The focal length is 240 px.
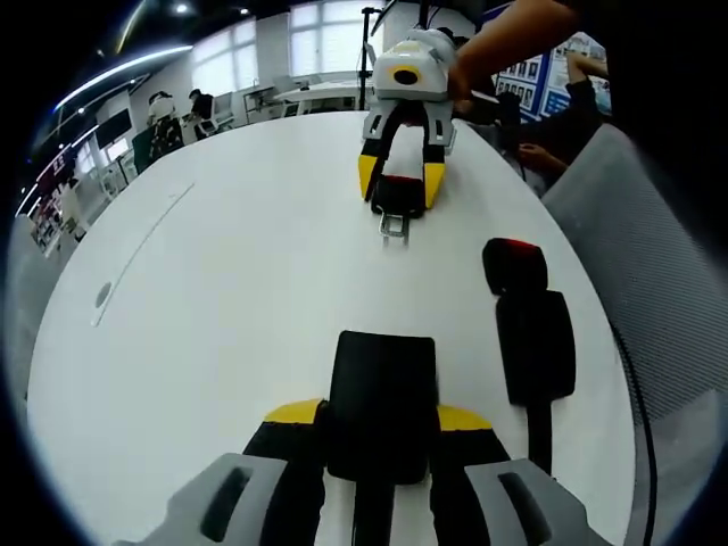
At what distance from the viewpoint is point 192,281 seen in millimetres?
181

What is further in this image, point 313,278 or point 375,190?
point 375,190

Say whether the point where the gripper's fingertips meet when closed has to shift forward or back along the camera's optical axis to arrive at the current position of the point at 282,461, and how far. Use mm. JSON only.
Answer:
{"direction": "back", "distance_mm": 57}

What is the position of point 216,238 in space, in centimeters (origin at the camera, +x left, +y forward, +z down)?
(17.5, 21.7, -6.0)

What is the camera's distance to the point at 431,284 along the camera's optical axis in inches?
7.18

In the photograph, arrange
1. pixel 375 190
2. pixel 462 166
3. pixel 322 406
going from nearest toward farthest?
1. pixel 322 406
2. pixel 375 190
3. pixel 462 166

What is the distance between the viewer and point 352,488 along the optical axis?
0.322 feet

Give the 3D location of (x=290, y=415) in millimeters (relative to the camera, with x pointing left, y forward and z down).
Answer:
(37, 88, 52)

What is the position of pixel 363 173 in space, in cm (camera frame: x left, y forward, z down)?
(1.4, 22.8, -12.3)

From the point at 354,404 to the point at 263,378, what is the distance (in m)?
0.073

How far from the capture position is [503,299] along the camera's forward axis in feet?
0.474

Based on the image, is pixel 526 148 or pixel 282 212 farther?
pixel 526 148

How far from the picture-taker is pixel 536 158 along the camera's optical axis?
588 millimetres

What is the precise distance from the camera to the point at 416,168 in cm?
30.6

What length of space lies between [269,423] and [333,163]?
1.110 feet

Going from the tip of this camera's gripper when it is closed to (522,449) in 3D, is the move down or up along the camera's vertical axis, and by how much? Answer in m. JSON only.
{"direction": "down", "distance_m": 0.039}

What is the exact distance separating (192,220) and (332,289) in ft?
0.798

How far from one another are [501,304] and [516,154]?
0.815 meters

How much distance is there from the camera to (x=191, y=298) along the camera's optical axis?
17.0cm

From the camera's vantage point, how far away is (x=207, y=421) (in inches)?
4.44

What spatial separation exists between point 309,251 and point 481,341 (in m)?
0.155

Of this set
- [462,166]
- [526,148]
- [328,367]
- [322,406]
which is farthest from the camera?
[526,148]

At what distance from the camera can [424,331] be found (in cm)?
15.8

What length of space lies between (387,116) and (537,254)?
0.205 metres

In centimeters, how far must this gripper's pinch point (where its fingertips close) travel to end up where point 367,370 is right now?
2.5

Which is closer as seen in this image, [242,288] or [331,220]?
[242,288]

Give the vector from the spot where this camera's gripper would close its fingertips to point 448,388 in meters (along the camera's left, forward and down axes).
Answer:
(-0.040, 0.020, -0.001)
